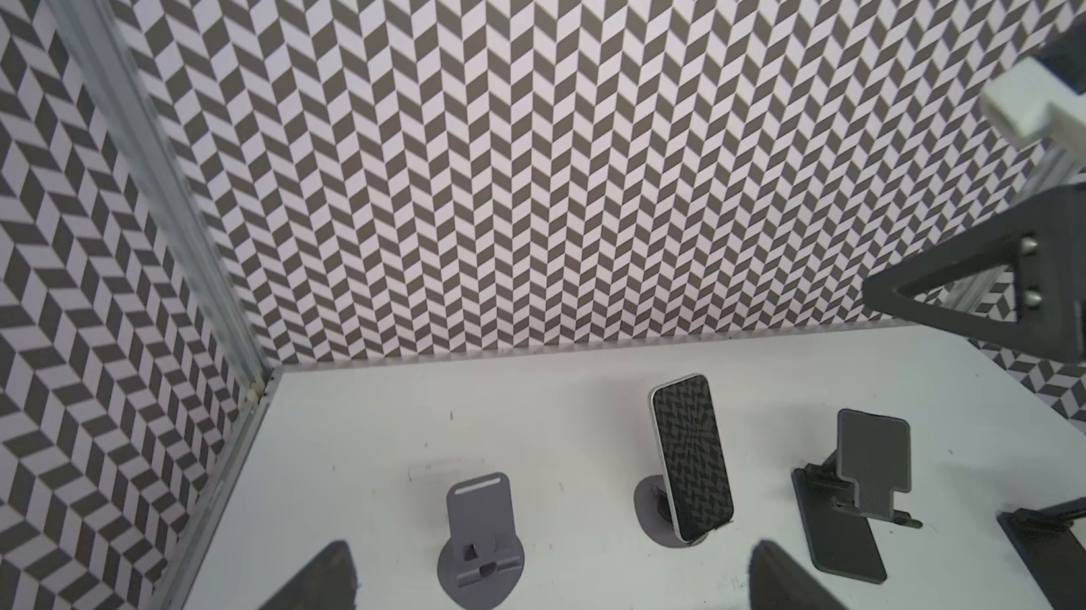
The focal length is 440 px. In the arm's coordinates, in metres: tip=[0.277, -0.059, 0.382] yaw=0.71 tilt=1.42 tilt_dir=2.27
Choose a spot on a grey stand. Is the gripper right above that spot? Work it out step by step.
Grey stand: pixel (484, 557)
Going straight down, the gripper lands: below the image
Error right in the image ≈ -0.035 m
Error up in the image ≈ 0.171 m
Image right, in the arm's axes = (cos(yaw), sin(yaw)) = (cos(0.71), sin(0.71)) = (0.758, 0.652)
Image up, in the arm's axes = (-sin(yaw), cos(yaw)) = (-0.652, 0.758)
Move = error right * image right + error up * image up = -0.035 * (0.758, 0.652) + 0.171 * (-0.652, 0.758) = (-0.138, 0.107) m
New position = tip + move = (0.277, -0.059) + (-0.138, 0.107) = (0.139, 0.048) m
Distance to move = sqrt((-0.138)^2 + 0.107^2) = 0.175 m
Lined up (within 0.02 m)? 0.175 >= 0.02, so no
